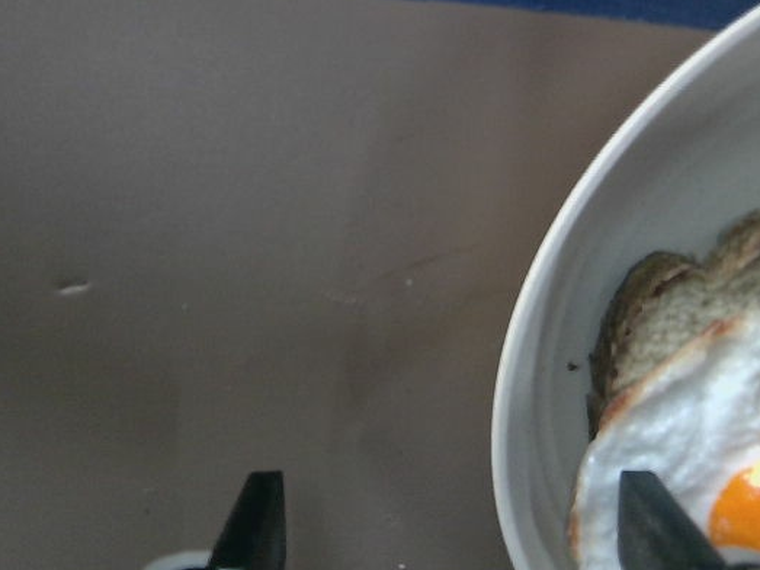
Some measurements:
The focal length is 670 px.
With the gripper as reference, the fried egg near (682, 416) sits to the right.
Per the wrist feed, pointing the jaws at the fried egg near (682, 416) needs a move up.
